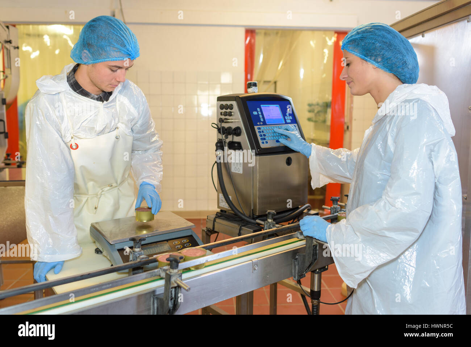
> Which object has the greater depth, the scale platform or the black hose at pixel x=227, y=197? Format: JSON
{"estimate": "black hose"}
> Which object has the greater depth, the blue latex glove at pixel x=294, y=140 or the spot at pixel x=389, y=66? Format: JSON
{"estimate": "blue latex glove at pixel x=294, y=140"}
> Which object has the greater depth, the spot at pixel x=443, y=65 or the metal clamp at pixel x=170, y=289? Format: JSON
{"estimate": "spot at pixel x=443, y=65"}
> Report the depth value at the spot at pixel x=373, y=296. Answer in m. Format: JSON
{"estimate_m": 1.48}
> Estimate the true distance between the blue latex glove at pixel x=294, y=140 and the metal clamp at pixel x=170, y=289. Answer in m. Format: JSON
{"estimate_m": 0.87}
